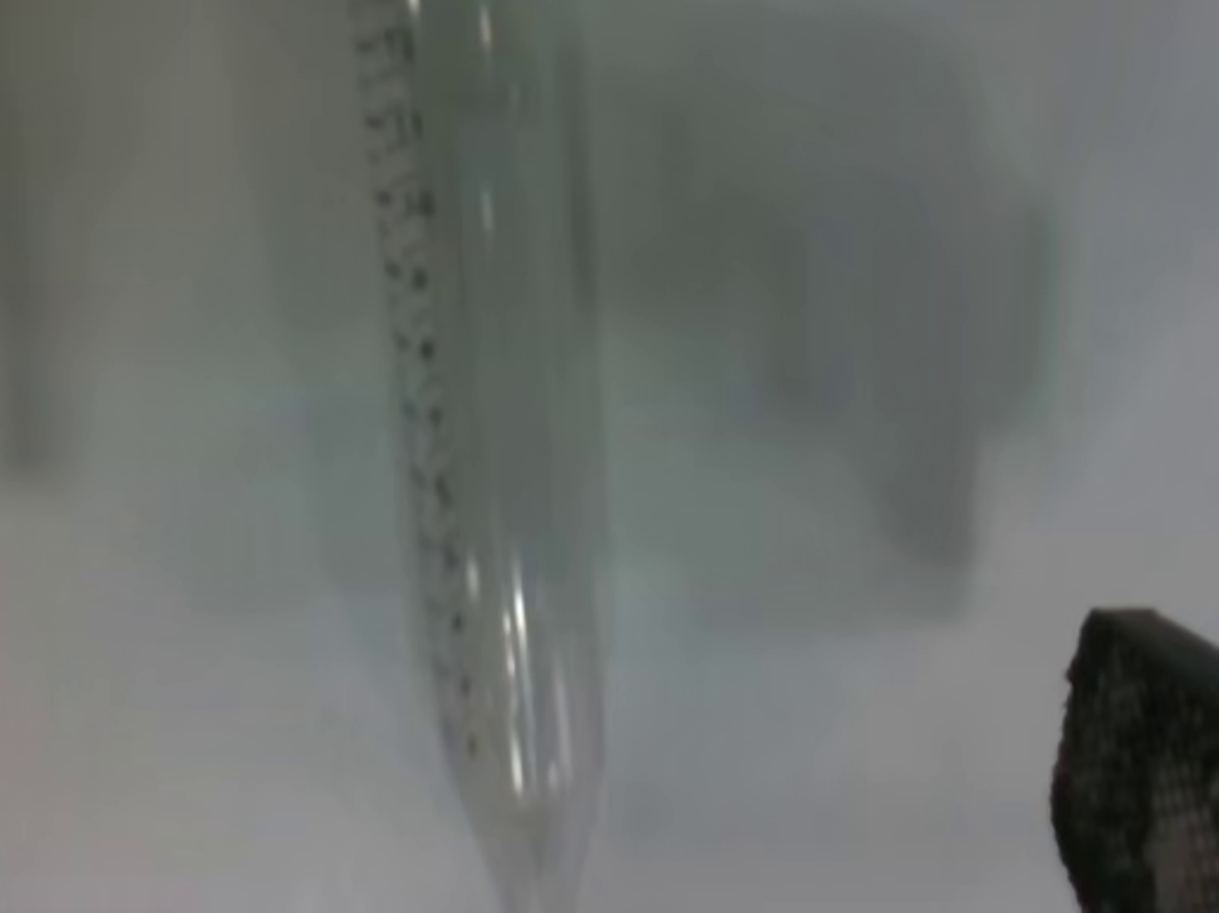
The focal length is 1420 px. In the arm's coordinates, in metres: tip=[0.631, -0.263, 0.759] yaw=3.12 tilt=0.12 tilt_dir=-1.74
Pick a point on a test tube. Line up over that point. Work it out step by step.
Test tube: pixel (473, 368)
Going straight down, the gripper lands at: (492, 554)
Offset right in the picture ≈ -0.001 m
Offset up in the picture ≈ 0.020 m
Picture right, in the arm's axes = (cos(yaw), sin(yaw)) = (cos(3.12), sin(3.12)) = (-1.000, 0.022)
Picture up, in the arm's axes = (-sin(yaw), cos(yaw)) = (-0.022, -1.000)
Move = offset right × picture right + offset up × picture up = -0.001 × (-1.000, 0.022) + 0.020 × (-0.022, -1.000) = (0.001, -0.020) m
New position = tip + move = (0.631, -0.263) + (0.001, -0.020) = (0.632, -0.283) m
Length of the move = √(0.001² + (-0.020)²) = 0.02002 m
Lined up already (within 0.02 m)? 0.02002 ≥ 0.02, so no
